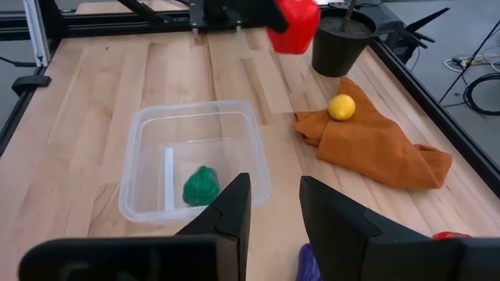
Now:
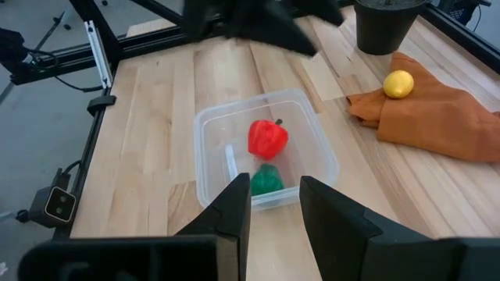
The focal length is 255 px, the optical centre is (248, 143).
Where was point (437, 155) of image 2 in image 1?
[367, 178]
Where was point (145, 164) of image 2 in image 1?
[74, 158]
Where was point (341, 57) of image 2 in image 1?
[295, 73]
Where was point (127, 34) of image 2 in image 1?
[77, 11]
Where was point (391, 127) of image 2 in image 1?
[330, 148]
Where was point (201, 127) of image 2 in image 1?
[140, 126]
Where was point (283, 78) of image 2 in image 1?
[237, 85]
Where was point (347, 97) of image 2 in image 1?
[295, 113]
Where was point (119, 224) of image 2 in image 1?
[30, 224]
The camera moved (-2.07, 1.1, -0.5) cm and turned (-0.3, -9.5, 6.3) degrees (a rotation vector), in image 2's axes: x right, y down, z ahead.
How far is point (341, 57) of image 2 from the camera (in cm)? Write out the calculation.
In image 1: (295, 73)
Lens distortion: small
With the camera's turn undone = (295, 73) rotated by (0.3, 9.5, -6.3) degrees = (332, 61)
Parallax in x = 332 - 341 = -9 px, too small to triangulate
Depth by eye ~ 52.2 cm
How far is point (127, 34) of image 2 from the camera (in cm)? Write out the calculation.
In image 1: (77, 11)
Lens distortion: small
With the camera's turn undone = (77, 11) rotated by (0.3, 9.5, -6.3) degrees = (120, 37)
Parallax in x = 120 - 127 = -7 px, too small to triangulate
Depth by eye ~ 72.8 cm
